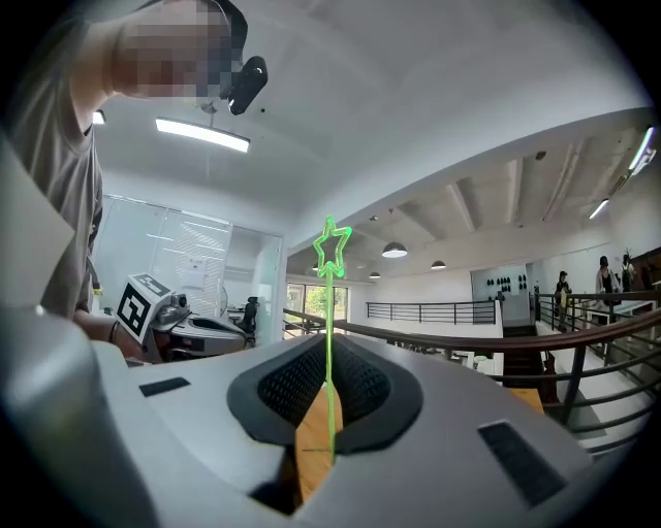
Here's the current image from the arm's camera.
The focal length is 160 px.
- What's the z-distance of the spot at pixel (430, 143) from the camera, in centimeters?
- around 97.0 centimeters
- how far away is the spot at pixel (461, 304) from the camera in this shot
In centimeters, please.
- around 479.9 centimeters
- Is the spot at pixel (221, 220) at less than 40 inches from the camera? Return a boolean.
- false
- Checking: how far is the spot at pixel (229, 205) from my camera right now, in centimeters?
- around 234.3 centimeters
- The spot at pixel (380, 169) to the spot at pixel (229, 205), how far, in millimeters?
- around 2438 millimeters
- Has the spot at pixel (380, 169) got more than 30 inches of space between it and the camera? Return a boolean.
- true
